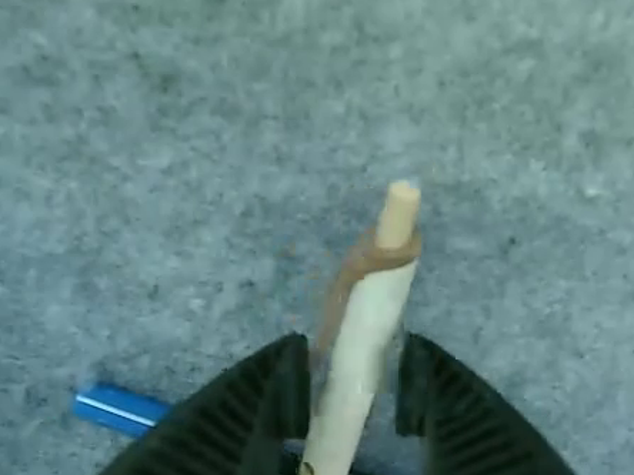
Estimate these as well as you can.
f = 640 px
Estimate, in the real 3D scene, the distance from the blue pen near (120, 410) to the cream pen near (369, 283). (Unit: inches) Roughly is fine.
3 in
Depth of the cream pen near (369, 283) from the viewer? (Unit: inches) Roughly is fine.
5 in
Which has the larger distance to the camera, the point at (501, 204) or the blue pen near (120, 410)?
the blue pen near (120, 410)
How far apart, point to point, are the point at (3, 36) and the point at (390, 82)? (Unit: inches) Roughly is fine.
3 in
